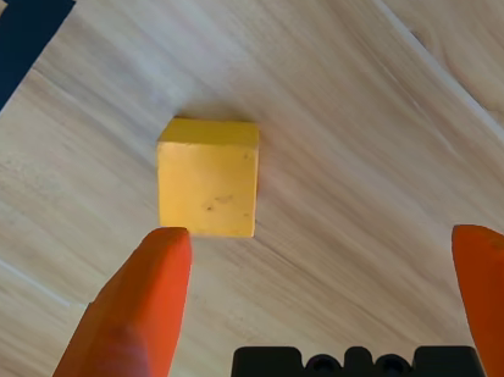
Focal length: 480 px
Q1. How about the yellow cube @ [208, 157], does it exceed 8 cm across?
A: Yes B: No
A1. B: No

